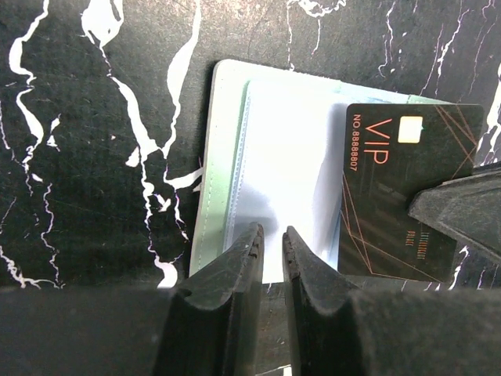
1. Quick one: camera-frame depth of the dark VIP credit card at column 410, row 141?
5.5 in
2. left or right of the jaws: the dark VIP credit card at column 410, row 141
Right
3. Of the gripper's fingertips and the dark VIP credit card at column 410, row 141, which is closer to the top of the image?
The dark VIP credit card at column 410, row 141
